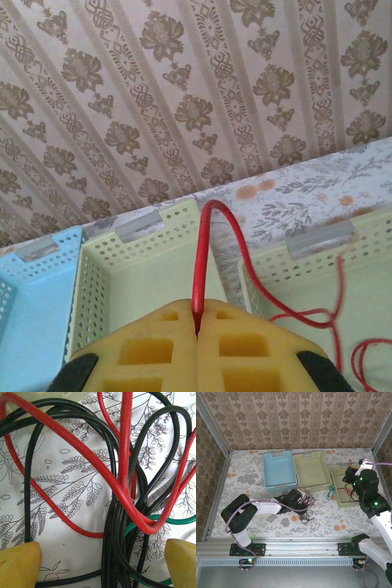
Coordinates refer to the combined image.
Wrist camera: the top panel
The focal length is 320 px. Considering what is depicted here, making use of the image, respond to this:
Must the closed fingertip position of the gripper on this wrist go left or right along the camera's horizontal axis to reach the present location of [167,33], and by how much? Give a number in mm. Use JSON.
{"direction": "left", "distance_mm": 42}

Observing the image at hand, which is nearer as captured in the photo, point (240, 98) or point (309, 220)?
point (309, 220)

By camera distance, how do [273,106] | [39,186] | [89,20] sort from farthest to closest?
[39,186] > [273,106] > [89,20]

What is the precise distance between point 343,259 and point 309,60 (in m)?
0.309

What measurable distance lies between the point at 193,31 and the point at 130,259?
387 mm

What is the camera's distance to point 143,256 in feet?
1.854

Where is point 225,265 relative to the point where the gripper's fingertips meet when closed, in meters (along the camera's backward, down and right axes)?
(-0.408, 0.073, 0.046)

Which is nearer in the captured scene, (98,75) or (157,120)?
(98,75)

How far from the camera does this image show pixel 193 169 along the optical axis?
638 mm

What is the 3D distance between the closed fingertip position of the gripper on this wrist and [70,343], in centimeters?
37.3

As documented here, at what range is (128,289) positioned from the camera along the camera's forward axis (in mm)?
531

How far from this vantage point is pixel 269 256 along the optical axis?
0.396m

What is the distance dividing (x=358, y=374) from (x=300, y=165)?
1.190 feet

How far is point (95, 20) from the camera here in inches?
18.07

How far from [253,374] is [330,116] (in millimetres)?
581

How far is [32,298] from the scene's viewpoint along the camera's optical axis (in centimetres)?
59.8

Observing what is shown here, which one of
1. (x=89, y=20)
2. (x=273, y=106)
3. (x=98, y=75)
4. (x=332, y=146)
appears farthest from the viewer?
(x=332, y=146)

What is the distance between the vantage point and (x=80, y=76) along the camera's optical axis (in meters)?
0.512

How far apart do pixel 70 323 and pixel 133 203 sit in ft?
1.048

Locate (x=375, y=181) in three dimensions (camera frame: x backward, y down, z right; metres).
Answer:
(-0.511, -0.023, 0.288)

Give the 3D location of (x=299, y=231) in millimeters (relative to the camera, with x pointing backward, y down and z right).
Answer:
(-497, 55, 161)

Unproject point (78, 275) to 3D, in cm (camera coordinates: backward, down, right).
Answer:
(-47.9, 12.0, -17.9)

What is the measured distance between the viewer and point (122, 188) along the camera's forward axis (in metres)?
0.669

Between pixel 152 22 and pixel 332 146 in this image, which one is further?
pixel 332 146

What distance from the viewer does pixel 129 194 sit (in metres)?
0.680

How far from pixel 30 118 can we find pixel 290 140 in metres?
0.475

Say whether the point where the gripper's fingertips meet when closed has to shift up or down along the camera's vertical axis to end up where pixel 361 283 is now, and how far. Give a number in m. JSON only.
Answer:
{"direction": "down", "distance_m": 0.076}
